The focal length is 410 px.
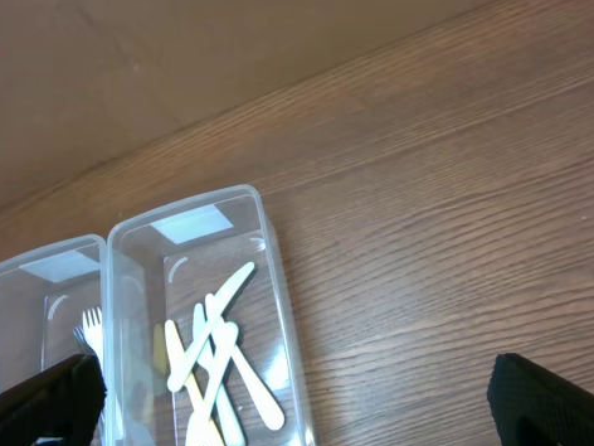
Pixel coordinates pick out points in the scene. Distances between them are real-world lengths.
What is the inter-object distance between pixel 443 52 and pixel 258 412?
51.1cm

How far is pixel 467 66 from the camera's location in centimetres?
53.5

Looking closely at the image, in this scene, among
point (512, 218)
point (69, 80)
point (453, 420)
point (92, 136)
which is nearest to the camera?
point (453, 420)

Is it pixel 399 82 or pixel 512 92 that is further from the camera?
pixel 399 82

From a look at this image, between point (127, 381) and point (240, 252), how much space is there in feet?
0.631

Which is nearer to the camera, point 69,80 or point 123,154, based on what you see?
point 69,80

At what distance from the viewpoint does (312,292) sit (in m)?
0.480

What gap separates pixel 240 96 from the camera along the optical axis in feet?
1.950

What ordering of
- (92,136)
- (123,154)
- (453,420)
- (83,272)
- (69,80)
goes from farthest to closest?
(123,154)
(92,136)
(83,272)
(69,80)
(453,420)

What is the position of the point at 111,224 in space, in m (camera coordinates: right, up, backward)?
(-0.273, -0.003, -0.594)

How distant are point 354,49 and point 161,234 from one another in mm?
365

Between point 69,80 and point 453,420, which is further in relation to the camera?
point 69,80

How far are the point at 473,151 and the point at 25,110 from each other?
0.560 meters

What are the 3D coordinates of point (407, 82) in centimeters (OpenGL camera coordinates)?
(14.8, 18.9, -55.0)

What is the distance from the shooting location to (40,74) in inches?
18.42

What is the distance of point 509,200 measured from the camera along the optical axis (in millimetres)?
459

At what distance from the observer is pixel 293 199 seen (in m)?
0.530

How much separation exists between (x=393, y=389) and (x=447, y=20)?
0.491 m

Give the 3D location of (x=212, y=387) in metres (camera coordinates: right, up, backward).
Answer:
(-0.095, -0.183, -0.454)

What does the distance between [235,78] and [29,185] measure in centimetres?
38.0

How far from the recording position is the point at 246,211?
477 millimetres

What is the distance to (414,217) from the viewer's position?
481 mm

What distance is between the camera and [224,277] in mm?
515
